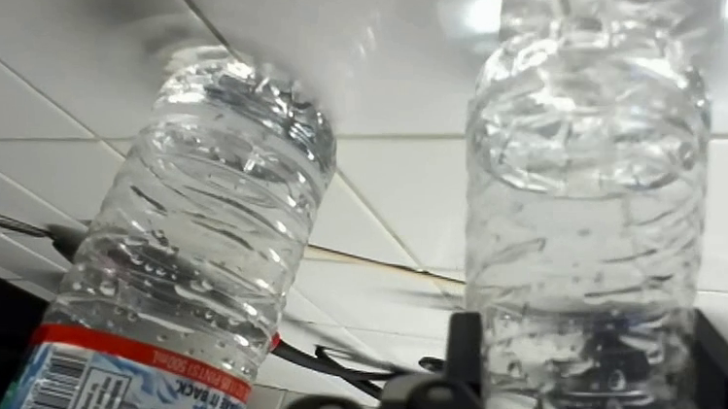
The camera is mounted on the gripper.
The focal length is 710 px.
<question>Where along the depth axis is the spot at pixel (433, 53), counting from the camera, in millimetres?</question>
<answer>210</answer>
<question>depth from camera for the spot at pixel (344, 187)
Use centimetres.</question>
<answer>30.8</answer>
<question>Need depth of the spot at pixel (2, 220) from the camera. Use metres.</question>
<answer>0.499</answer>
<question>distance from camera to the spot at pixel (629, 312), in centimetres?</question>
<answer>14.1</answer>
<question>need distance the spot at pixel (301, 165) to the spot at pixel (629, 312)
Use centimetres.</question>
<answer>13.5</answer>
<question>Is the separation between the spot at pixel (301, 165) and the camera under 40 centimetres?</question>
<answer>Yes</answer>
